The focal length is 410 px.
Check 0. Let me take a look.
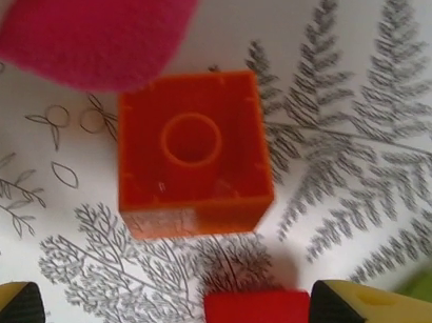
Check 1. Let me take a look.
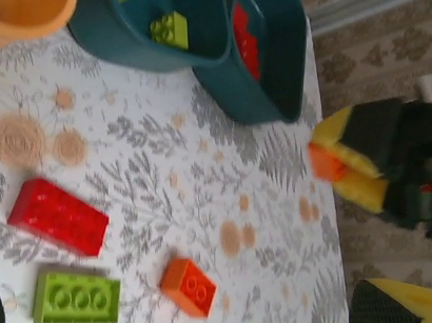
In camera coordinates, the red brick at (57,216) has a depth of 0.27m.
